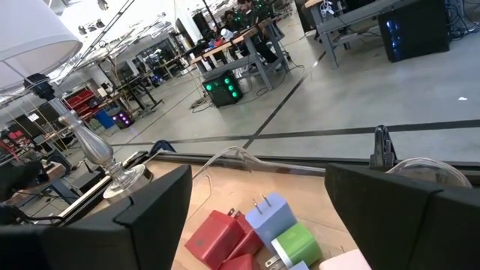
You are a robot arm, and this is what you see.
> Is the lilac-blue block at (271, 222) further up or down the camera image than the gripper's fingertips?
Down.
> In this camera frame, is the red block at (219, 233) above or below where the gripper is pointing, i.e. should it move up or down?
Down.
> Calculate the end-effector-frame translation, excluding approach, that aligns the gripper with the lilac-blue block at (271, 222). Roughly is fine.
Right by 2 centimetres, down by 12 centimetres.
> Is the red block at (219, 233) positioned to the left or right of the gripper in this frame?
Left.
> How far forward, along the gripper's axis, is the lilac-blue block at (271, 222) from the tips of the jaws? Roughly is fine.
About 11 centimetres.
